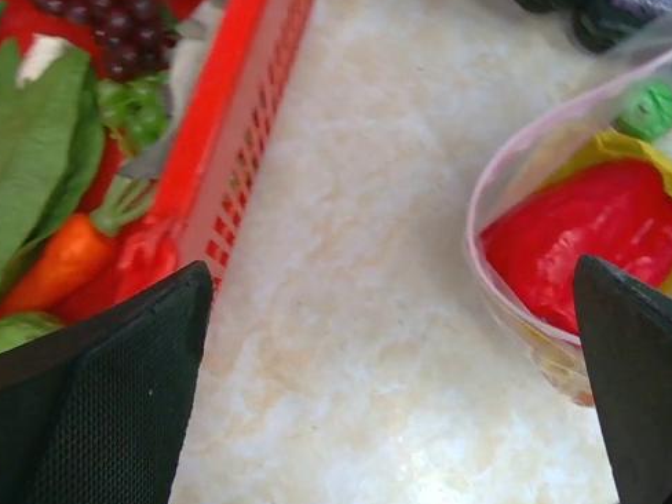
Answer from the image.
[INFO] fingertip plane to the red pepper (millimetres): 75
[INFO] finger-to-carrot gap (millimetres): 336
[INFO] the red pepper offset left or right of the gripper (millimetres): right 89
